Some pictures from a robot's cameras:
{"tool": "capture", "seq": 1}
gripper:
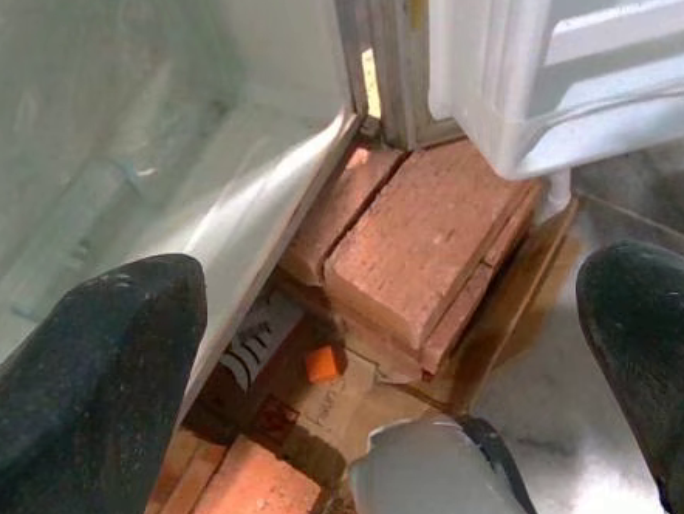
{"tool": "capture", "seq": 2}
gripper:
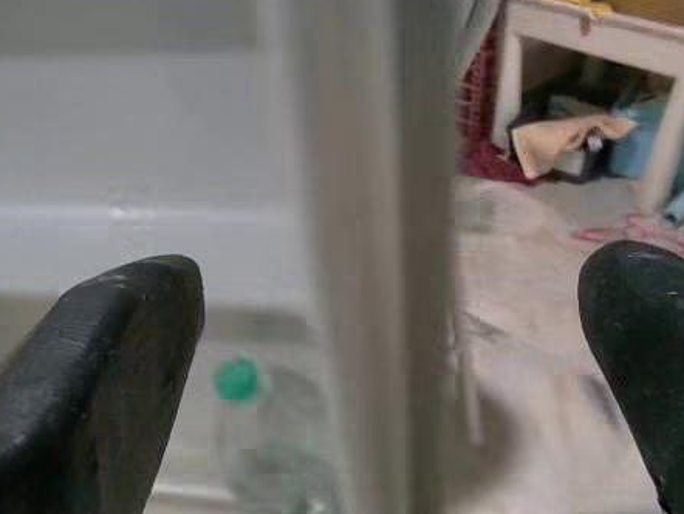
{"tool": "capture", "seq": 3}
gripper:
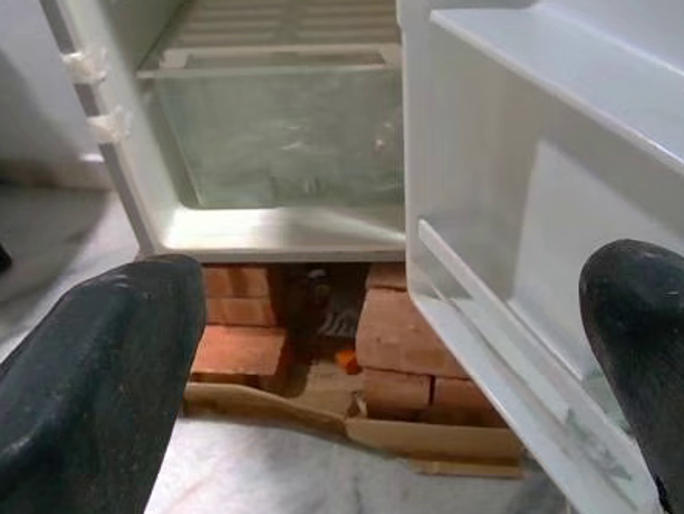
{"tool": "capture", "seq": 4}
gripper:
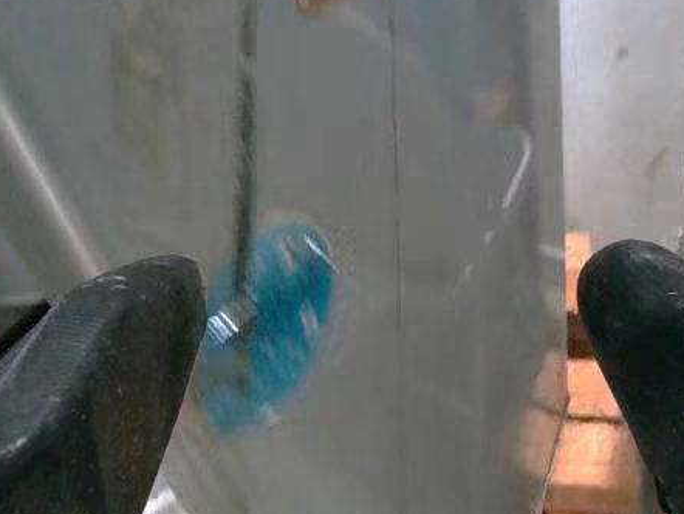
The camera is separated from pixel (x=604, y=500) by 730 mm.
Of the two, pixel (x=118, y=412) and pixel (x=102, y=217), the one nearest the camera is pixel (x=118, y=412).
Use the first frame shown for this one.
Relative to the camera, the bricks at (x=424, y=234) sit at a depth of 511 mm.
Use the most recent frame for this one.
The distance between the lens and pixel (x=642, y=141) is 928 mm.
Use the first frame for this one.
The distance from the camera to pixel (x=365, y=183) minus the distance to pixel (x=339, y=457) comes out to -98 mm.
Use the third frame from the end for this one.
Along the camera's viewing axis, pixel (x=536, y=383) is 1063 mm out.
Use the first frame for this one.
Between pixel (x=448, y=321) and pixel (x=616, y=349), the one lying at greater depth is pixel (x=448, y=321).
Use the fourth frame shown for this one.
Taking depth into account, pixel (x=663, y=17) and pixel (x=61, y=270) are 905 mm apart.
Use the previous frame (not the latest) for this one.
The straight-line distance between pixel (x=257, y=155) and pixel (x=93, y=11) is 275 mm.
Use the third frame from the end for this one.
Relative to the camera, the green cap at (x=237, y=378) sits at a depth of 467 mm.
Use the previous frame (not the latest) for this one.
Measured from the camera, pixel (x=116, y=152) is 793 mm away.
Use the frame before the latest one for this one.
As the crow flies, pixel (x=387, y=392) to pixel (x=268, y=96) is 428 mm.
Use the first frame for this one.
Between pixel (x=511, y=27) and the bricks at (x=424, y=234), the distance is 246 mm.
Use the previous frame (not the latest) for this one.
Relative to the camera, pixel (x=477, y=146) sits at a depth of 588 mm.
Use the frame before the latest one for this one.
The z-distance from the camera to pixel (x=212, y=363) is 959 mm.
